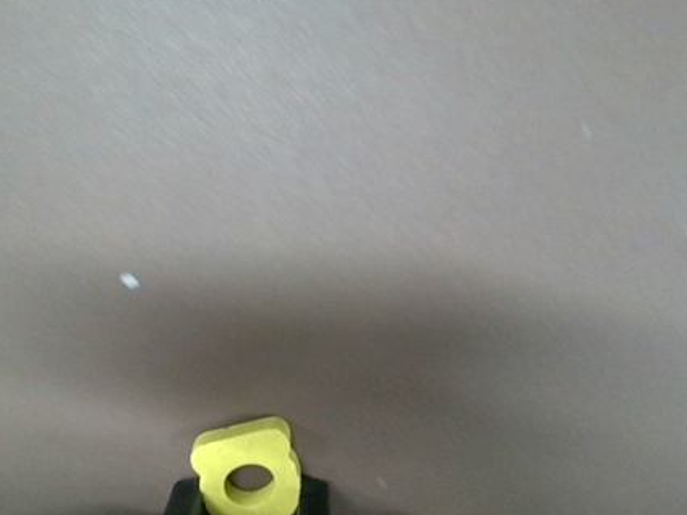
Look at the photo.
How far apart are the spot at (x=151, y=99) and the spot at (x=214, y=243) in real space, point to point? Roughly is fine. Reply in plain English. Answer: They're about 4 cm apart.
Find the distance between the spot at (x=214, y=243) and the camera. Roughly is fine. Reply in plain English. Answer: It's 15 cm away.
What depth would a depth sensor at the camera report for the spot at (x=592, y=426)? Roughly is fine. Reply in plain English. Answer: Looks like 16 cm.
How far into the scene is the spot at (x=157, y=404), counting from the camera? Roughly is fine. Reply in plain English. Answer: The depth is 15 cm.
Depth to the spot at (x=616, y=412), please. Roughly is fine. Reply in plain English. Answer: Somewhere near 16 cm.
Estimate how far from the lens the spot at (x=151, y=99) is. Roughly is fine. Reply in plain English. Answer: 14 cm.
